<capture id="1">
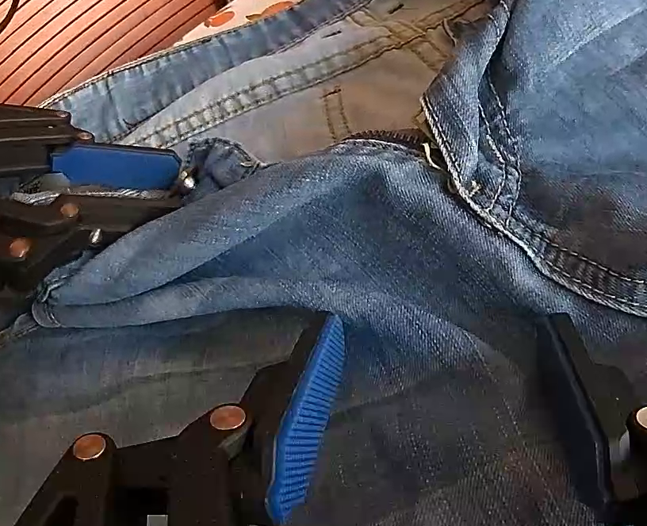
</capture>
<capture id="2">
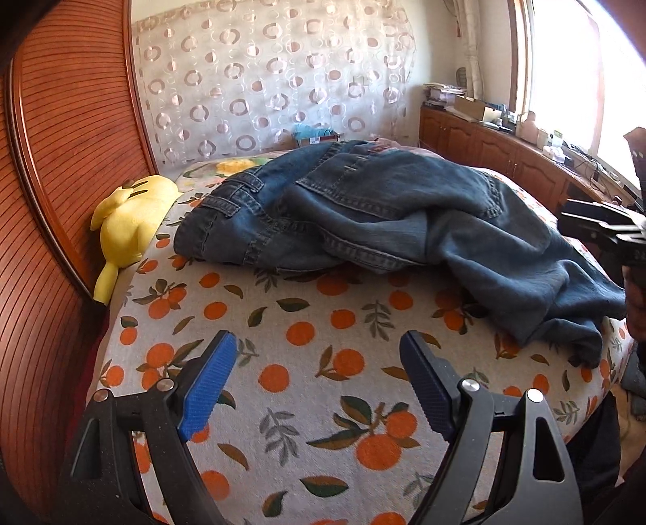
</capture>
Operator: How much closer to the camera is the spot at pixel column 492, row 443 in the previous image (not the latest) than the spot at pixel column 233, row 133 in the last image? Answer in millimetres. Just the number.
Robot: 1560
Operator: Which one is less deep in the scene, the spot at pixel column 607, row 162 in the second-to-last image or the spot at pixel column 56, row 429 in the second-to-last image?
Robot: spot at pixel column 607, row 162 in the second-to-last image
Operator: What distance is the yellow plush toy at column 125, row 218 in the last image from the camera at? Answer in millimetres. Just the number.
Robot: 477
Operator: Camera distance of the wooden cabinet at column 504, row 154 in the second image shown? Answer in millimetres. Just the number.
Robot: 1150
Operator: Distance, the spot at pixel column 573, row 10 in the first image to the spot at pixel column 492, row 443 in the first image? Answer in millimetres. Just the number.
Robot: 141
